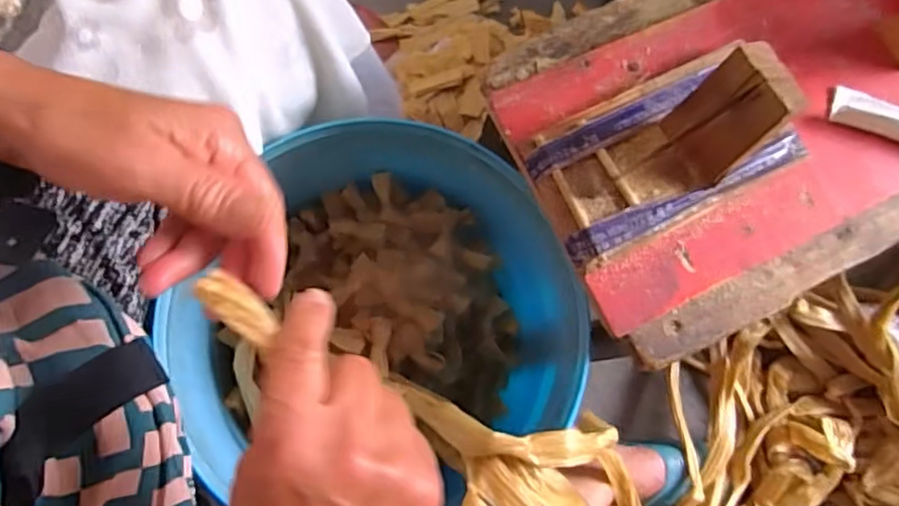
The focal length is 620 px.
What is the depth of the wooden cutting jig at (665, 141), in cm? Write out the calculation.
Opposite edges: (545, 211), (799, 86)
Actual size ≈ 15.5 cm
Size in the image = √((799 - 545)² + (211 - 86)²) = 283 px
Depth = focal length × actual size / size in the image = 620 × 15.5 / 283 = 34.0 cm
